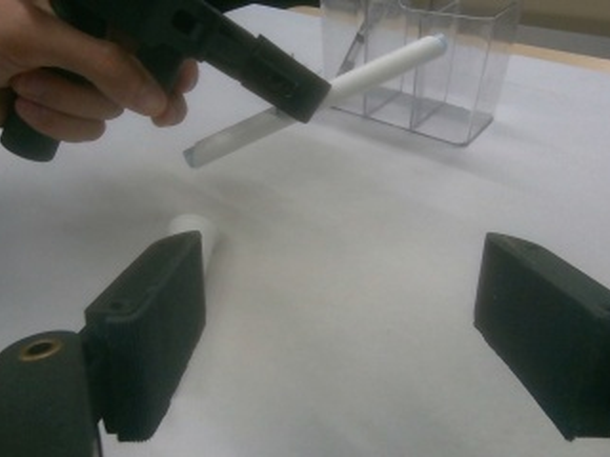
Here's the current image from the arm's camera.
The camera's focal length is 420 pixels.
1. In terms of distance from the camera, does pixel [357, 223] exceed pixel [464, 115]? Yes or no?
no
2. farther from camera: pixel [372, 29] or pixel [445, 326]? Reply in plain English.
Pixel [372, 29] is farther.
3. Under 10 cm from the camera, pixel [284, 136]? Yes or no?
no
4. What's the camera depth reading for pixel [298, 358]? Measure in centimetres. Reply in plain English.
Depth: 17.9 cm.
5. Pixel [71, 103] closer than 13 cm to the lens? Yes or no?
no
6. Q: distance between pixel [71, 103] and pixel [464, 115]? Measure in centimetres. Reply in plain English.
~23.5 cm
